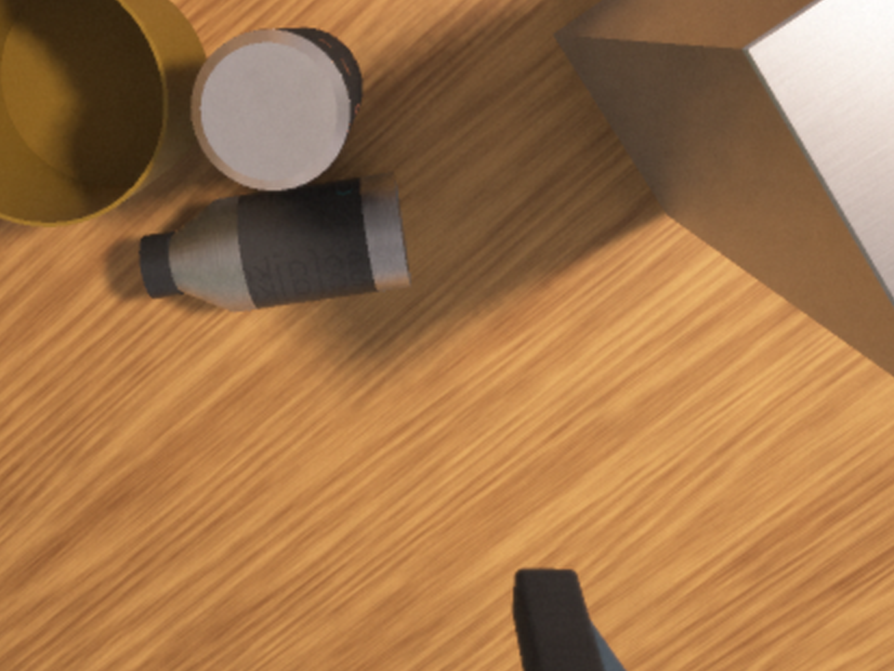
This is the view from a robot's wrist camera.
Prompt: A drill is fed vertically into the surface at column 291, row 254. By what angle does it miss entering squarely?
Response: ~4°

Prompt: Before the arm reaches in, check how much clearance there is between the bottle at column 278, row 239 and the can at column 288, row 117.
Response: ~1.5 cm

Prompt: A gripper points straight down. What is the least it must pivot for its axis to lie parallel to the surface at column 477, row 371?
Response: ~90°

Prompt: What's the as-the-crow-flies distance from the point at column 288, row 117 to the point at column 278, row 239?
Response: ~10.3 cm

